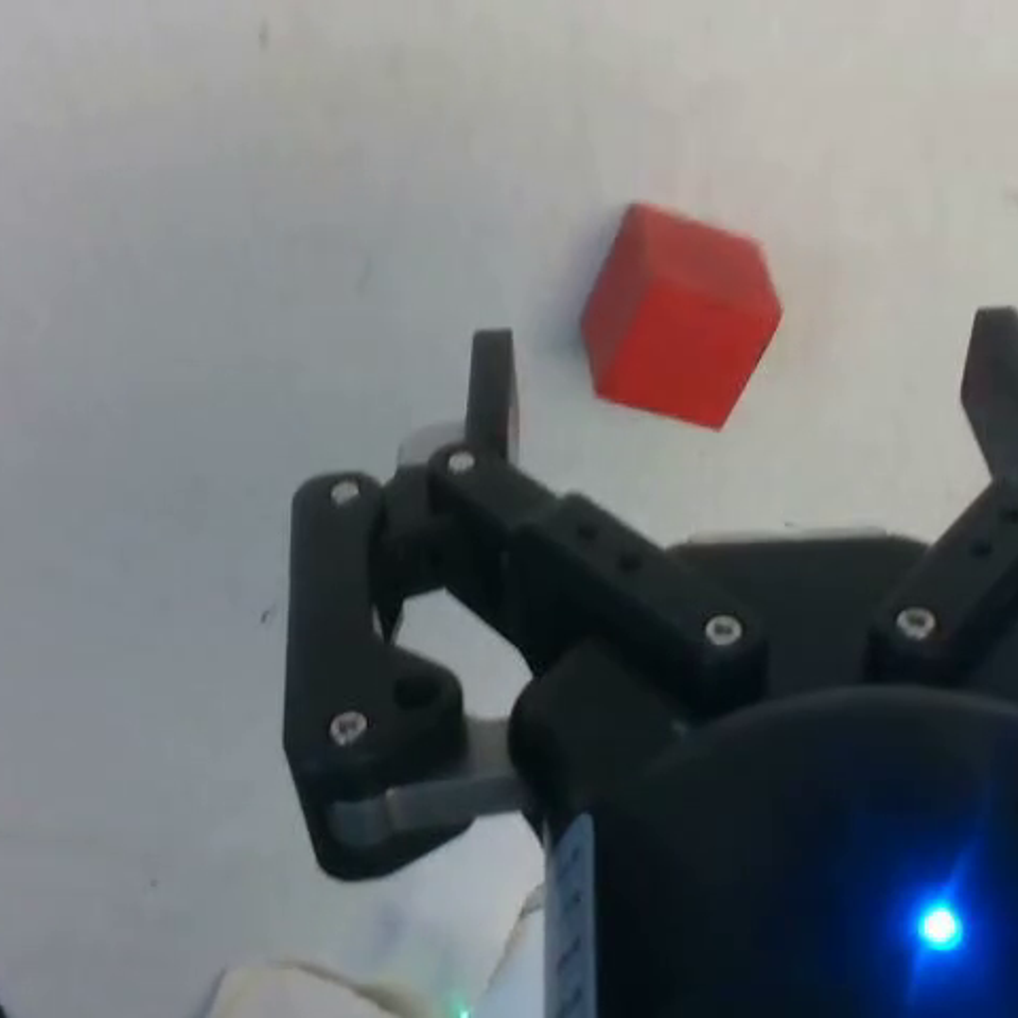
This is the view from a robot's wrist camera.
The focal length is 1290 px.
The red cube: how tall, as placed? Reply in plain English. Its top is 0.053m up.
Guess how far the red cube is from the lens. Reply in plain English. Roughly 0.409m from the viewpoint.
